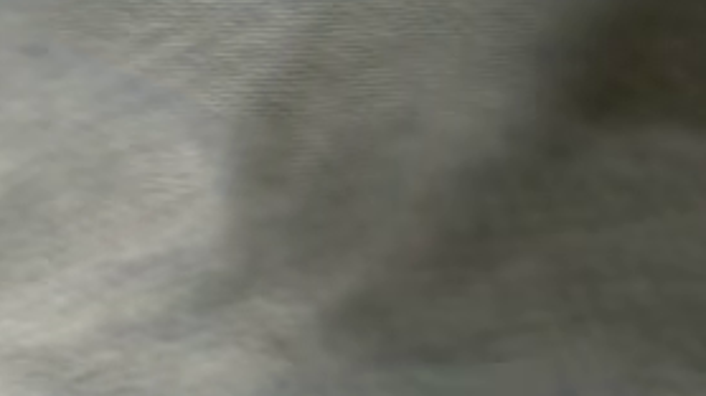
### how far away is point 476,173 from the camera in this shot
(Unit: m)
0.145

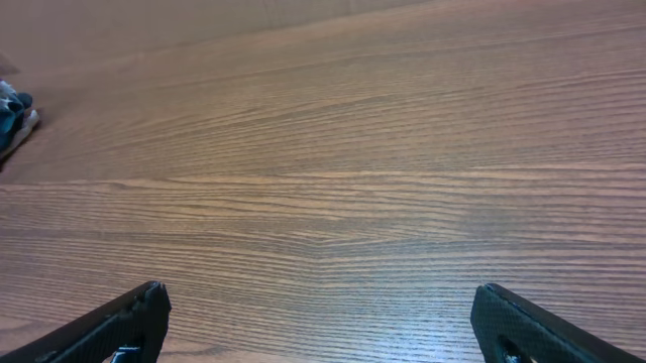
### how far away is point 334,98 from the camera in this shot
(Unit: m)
0.401

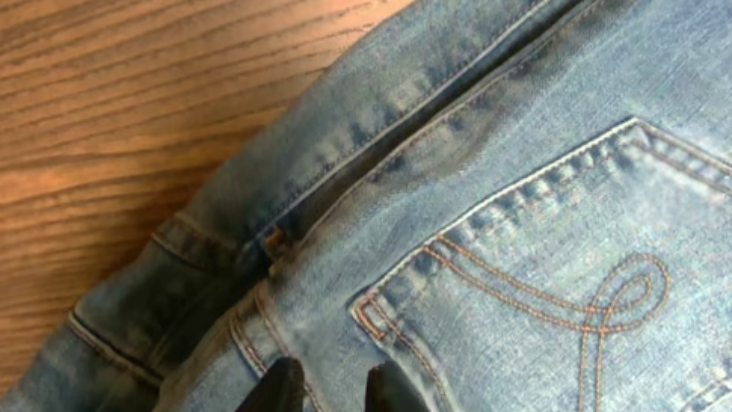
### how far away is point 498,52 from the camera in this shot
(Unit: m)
0.181

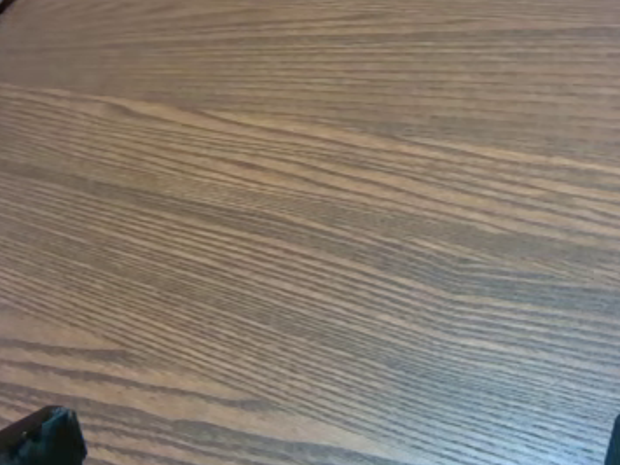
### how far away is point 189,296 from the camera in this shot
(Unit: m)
0.282

